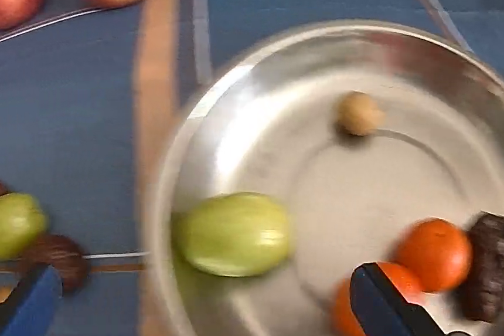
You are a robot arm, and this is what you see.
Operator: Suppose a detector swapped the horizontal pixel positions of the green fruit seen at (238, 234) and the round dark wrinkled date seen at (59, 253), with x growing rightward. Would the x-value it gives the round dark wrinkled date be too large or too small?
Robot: Too large
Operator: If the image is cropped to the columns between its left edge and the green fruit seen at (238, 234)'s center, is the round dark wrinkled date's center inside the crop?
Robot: Yes
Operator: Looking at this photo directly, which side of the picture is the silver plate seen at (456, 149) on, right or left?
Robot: Right
